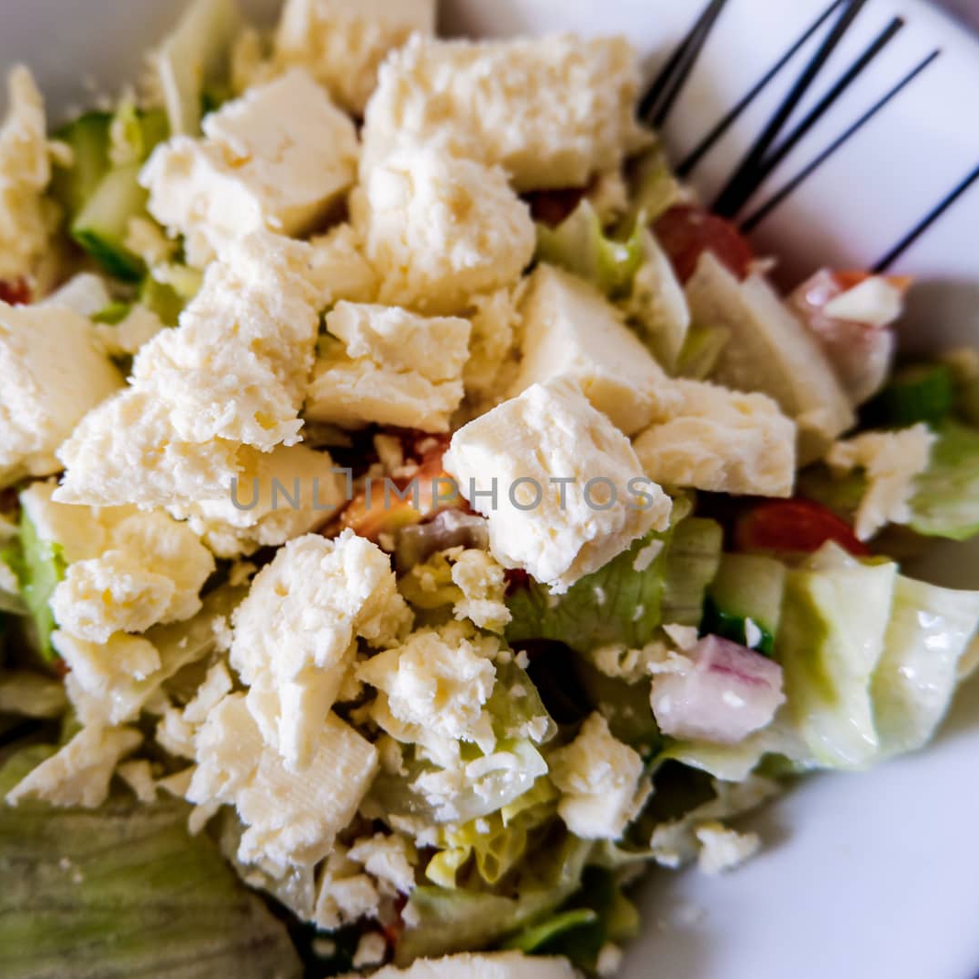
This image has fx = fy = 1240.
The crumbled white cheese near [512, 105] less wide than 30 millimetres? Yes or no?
Yes
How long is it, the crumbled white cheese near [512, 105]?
35 millimetres
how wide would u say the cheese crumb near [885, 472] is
12 millimetres
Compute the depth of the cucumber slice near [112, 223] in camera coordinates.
173 millimetres
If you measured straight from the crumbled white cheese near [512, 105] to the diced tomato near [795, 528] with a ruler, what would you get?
67 millimetres
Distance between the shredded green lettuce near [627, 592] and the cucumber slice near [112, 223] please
88 millimetres
